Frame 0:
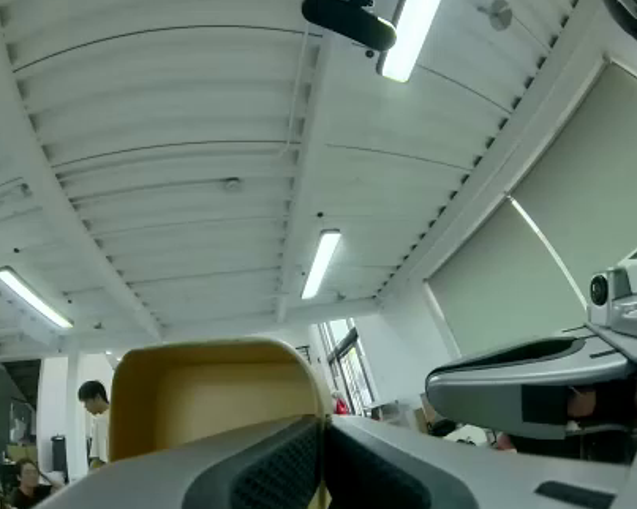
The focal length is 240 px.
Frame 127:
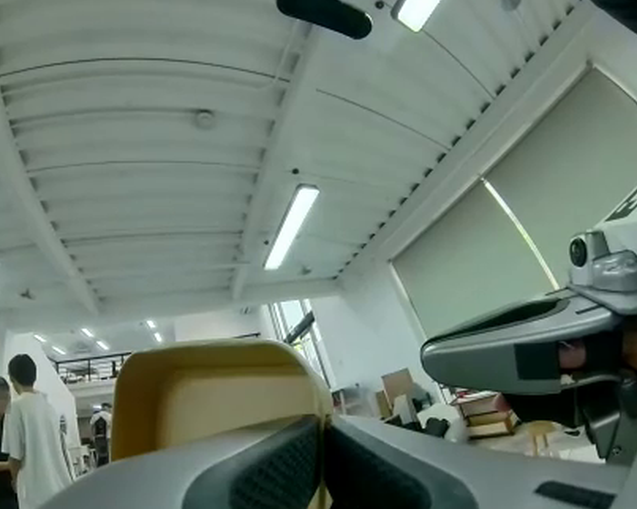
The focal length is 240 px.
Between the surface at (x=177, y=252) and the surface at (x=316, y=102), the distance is 2.13m.
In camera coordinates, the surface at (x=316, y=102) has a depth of 1.84m.
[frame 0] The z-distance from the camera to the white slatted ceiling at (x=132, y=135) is 1.40m.
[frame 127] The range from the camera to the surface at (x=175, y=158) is 1.76m.
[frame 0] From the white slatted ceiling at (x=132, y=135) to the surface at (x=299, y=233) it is 1.73m.
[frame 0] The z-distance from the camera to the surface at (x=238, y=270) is 2.93m.
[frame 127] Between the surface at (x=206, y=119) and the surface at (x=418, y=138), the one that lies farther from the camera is the surface at (x=418, y=138).
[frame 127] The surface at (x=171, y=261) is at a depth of 2.67m.
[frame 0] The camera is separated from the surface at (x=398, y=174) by 2.46m.
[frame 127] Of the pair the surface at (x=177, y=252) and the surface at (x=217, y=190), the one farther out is the surface at (x=177, y=252).
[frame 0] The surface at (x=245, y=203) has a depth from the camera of 2.21m.
